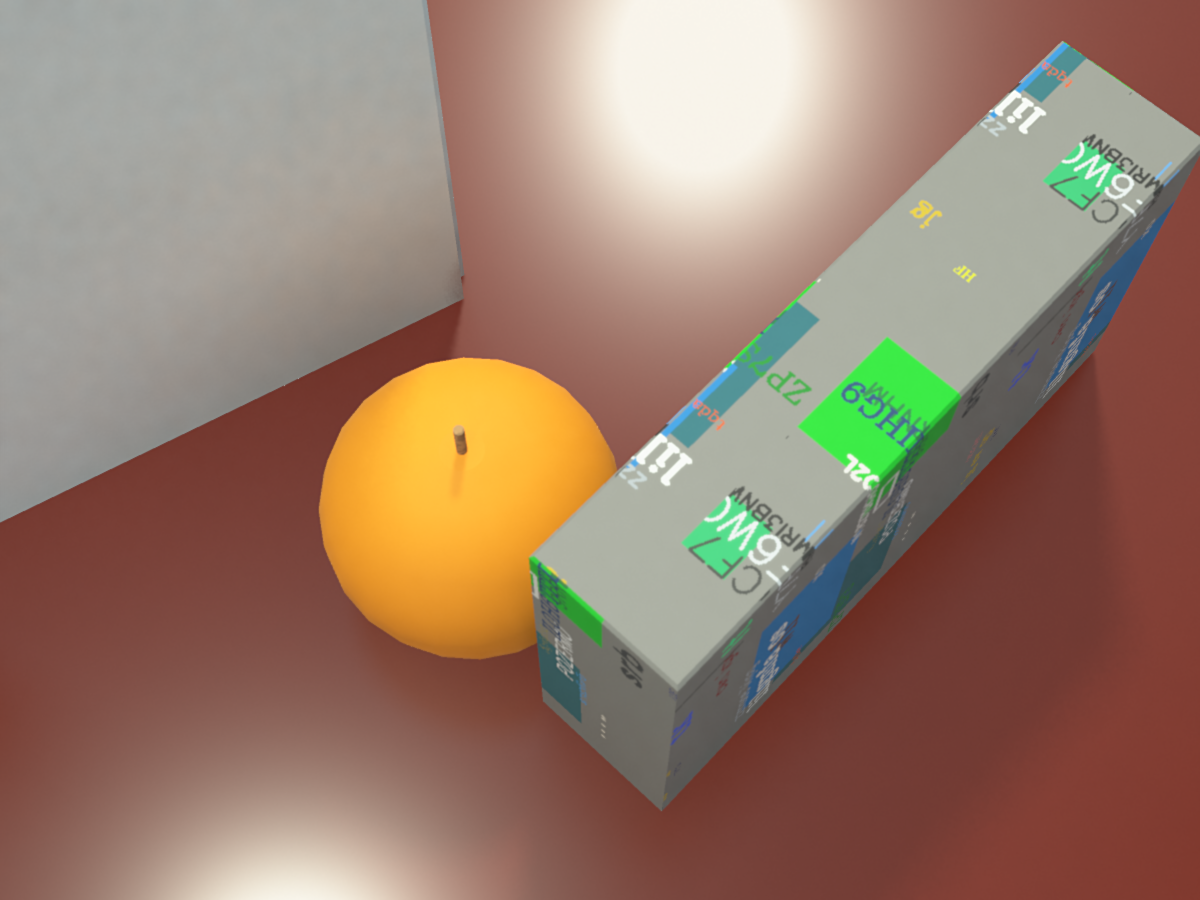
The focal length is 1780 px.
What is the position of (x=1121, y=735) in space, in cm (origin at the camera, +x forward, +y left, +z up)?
(43.0, -12.6, -6.9)

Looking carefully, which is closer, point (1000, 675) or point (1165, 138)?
point (1165, 138)

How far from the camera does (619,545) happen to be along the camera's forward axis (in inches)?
13.58

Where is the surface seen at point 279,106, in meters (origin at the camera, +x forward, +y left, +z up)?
(0.372, 0.067, 0.072)

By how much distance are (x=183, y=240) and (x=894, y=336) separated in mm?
157

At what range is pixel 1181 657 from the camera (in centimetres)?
43.8

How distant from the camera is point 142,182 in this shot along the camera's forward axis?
369 mm

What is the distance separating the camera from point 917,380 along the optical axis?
36.0 centimetres

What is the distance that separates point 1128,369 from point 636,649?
0.198 meters

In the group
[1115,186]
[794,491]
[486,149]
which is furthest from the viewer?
[486,149]

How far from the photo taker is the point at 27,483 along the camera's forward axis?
444 millimetres

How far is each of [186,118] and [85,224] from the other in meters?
0.033

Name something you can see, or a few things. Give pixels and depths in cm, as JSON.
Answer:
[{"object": "box", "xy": [850, 423], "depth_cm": 35.6}]

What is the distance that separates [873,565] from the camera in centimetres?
42.1

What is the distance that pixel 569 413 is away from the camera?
405 mm

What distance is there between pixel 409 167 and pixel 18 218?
0.094 metres

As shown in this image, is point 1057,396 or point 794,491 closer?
point 794,491

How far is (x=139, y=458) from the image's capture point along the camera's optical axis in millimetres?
460
